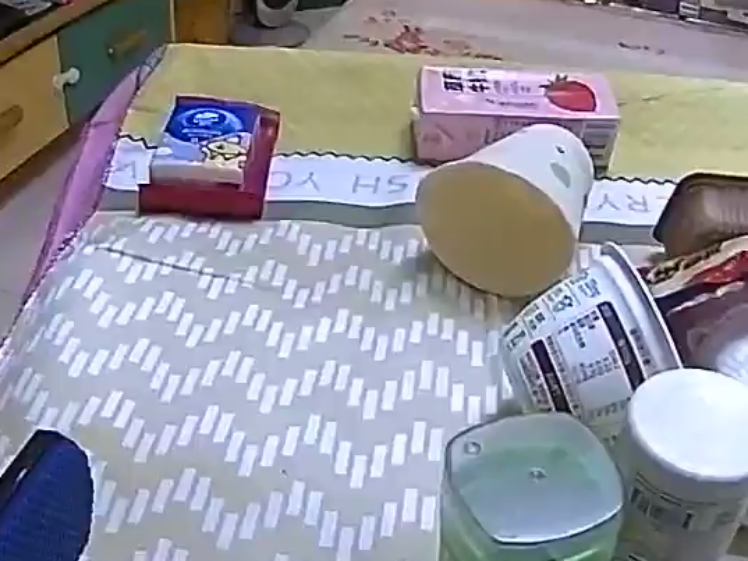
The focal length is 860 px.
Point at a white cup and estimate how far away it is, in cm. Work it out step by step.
Position in the image: (502, 217)
Endpoints: (435, 253), (591, 182)
Apparent size = sqrt((591 - 435)**2 + (253 - 182)**2) = 171 px
Real size ~ 8.5 cm
Distance from the camera = focal length * real size / apparent size = 860 * 8.5 / 171 = 42.7 cm
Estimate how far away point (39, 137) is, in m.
1.792
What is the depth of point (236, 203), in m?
0.458
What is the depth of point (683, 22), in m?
2.496
